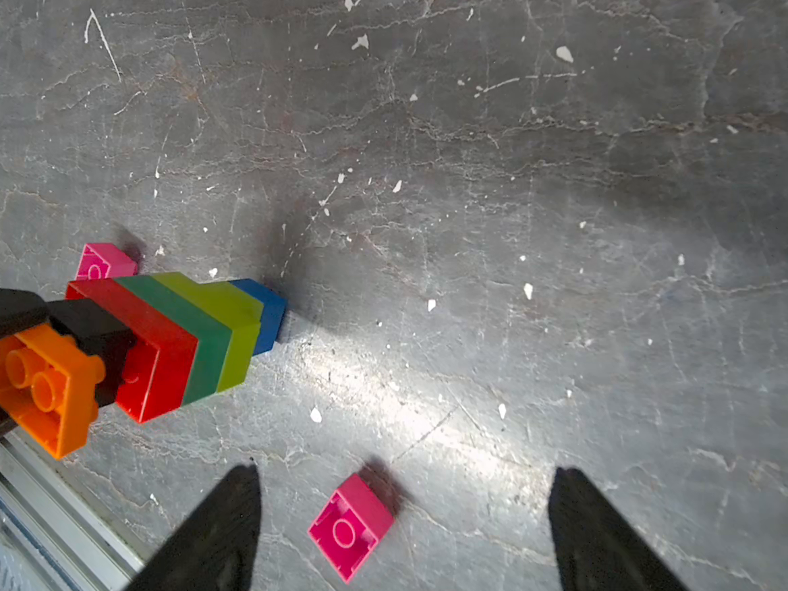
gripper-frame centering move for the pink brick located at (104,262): Left by 21 cm; down by 7 cm.
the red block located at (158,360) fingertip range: 13 cm.
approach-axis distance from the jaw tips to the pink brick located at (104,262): 20 cm.
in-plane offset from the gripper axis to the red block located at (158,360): Left by 10 cm; down by 4 cm.
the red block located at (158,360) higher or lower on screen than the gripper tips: Higher.
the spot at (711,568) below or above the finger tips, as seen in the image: Below.
